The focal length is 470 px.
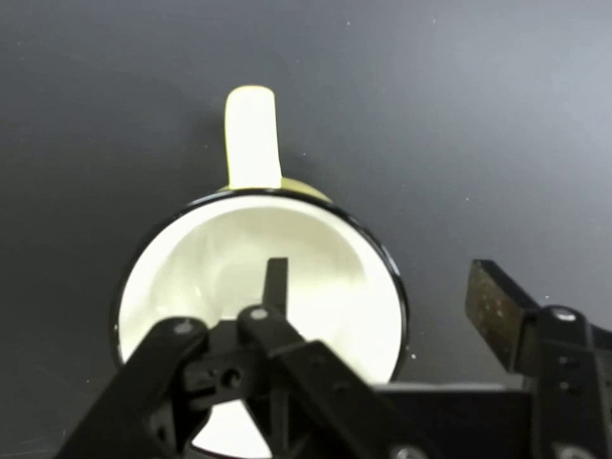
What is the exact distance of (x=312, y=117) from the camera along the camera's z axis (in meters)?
0.221

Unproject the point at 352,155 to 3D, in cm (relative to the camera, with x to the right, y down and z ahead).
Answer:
(2.2, -3.5, 22.5)

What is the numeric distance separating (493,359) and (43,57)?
26.7 centimetres

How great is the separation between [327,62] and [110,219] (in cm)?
12.8

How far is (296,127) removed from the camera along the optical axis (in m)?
0.221

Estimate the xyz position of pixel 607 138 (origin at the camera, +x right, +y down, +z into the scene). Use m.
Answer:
(0.146, -0.044, 0.230)

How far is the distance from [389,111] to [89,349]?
19.3cm

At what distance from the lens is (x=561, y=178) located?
233mm

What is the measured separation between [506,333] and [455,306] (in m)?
0.107

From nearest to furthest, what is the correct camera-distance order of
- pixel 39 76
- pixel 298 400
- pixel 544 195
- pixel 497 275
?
pixel 298 400, pixel 497 275, pixel 39 76, pixel 544 195

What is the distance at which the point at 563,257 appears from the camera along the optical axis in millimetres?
241

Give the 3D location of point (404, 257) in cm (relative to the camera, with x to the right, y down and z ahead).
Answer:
(5.0, 1.4, 23.7)

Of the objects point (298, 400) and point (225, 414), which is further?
point (225, 414)

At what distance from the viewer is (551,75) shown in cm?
22.3

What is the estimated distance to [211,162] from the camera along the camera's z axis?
223 millimetres

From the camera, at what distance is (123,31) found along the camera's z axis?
0.685ft

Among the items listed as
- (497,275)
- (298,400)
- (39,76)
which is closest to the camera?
(298,400)

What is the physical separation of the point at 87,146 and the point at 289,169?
0.095 m

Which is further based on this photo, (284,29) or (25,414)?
(25,414)

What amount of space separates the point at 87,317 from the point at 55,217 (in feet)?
0.175

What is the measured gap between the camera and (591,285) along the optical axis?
24.5 cm

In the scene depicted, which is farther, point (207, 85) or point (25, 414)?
point (25, 414)

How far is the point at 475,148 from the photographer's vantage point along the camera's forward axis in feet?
0.746
